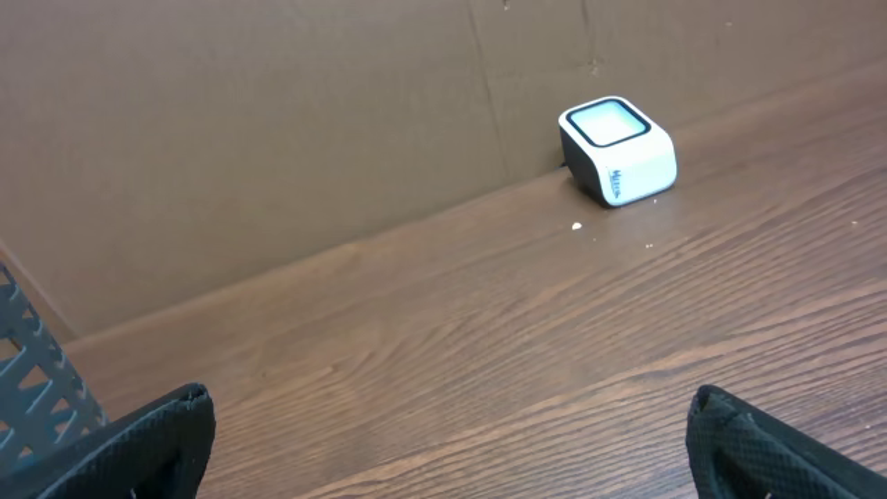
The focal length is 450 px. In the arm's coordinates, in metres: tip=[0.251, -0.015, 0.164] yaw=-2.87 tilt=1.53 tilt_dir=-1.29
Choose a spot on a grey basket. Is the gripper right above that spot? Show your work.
Grey basket: at (50, 410)
Where the gripper would land: below the picture
Gap right in the picture ≈ -0.230 m
Gap up in the picture ≈ 0.099 m
Picture right, in the arm's axes = (cos(yaw), sin(yaw)) = (cos(-2.87), sin(-2.87)) = (-0.963, -0.268)
Picture up, in the arm's axes = (-sin(yaw), cos(yaw)) = (0.268, -0.963)
Move = gap right * picture right + gap up * picture up = -0.230 * (-0.963, -0.268) + 0.099 * (0.268, -0.963) = (0.248, -0.034) m
Target = tip + move = (0.251, -0.015) + (0.248, -0.034) = (0.499, -0.049) m
Length of the move = sqrt(0.248^2 + (-0.034)^2) = 0.250 m
Lined up (within 0.02 m)? 0.250 >= 0.02, so no
